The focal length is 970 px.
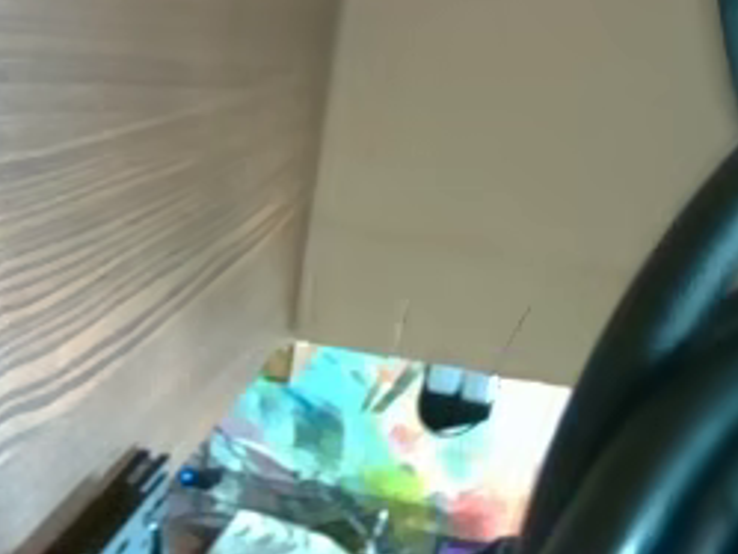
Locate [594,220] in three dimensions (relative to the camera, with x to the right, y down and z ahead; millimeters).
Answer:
(219, -55, 919)

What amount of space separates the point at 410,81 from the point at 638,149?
226 millimetres

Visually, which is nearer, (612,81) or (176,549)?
(176,549)

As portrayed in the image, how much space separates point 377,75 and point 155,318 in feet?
1.29

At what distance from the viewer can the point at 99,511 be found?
61.7 cm

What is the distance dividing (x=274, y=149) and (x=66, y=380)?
1.079 ft

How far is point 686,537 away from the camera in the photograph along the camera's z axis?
0.07m

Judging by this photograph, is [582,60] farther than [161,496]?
Yes

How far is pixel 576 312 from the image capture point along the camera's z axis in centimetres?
94.6

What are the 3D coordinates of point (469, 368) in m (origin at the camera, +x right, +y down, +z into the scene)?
(0.105, 0.094, 0.988)

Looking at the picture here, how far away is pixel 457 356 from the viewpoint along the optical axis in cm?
98.8

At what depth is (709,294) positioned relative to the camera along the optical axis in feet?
0.26

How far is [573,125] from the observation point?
904mm

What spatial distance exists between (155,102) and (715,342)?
519 millimetres

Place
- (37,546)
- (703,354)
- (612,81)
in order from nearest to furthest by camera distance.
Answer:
(703,354), (37,546), (612,81)

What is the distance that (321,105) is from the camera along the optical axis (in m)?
0.94

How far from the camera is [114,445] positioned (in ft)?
2.03

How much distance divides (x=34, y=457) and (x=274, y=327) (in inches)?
17.28

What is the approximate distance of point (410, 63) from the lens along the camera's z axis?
92.7 centimetres

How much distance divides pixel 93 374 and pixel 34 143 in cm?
16.0

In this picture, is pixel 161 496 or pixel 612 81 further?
pixel 612 81

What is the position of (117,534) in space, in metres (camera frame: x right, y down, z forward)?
(-0.139, 0.148, 0.586)

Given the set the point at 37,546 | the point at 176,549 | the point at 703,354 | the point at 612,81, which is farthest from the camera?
the point at 612,81
